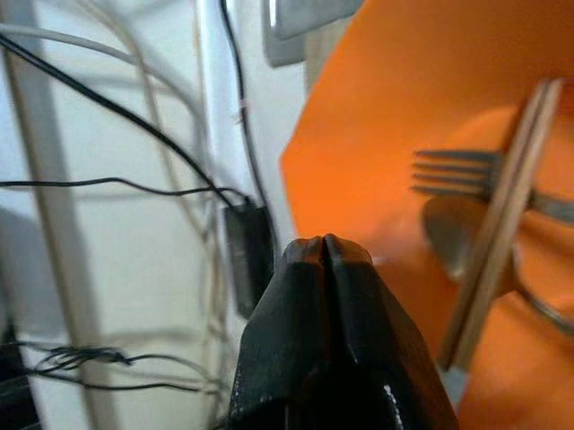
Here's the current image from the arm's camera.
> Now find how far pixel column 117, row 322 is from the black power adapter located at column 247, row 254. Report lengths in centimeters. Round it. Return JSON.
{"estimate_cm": 17}
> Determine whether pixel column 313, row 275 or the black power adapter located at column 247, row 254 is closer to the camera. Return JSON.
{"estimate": "pixel column 313, row 275"}
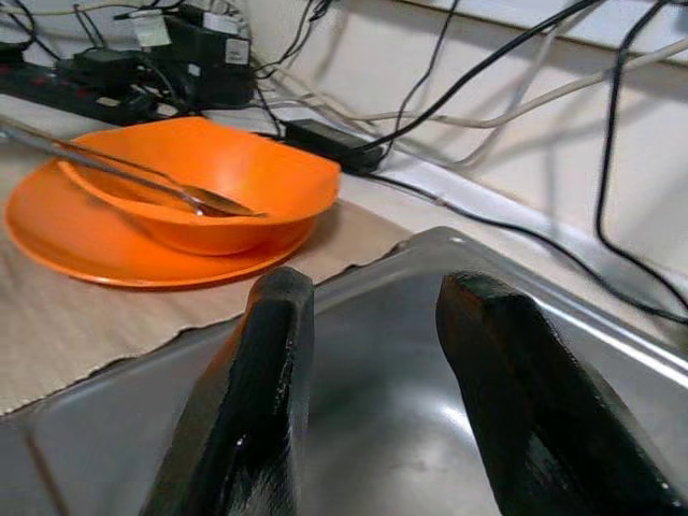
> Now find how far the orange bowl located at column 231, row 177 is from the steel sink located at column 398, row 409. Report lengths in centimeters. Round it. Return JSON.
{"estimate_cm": 28}
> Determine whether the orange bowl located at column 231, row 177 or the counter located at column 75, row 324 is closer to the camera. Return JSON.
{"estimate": "counter"}
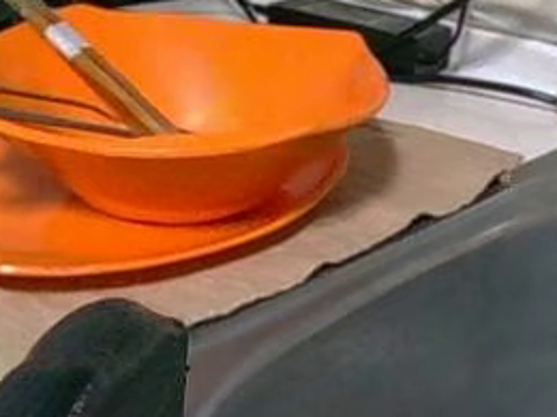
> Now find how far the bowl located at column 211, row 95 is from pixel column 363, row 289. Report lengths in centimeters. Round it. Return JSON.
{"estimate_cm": 16}
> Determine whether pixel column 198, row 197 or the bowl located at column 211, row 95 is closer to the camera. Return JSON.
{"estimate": "pixel column 198, row 197"}
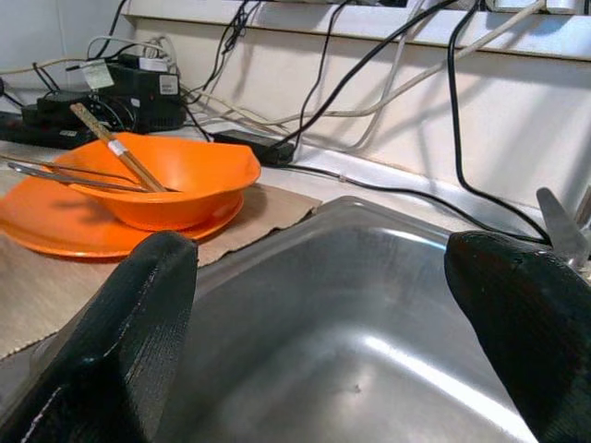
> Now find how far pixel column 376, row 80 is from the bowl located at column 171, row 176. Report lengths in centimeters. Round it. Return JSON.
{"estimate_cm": 31}
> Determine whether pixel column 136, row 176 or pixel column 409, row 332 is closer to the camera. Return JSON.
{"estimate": "pixel column 136, row 176"}
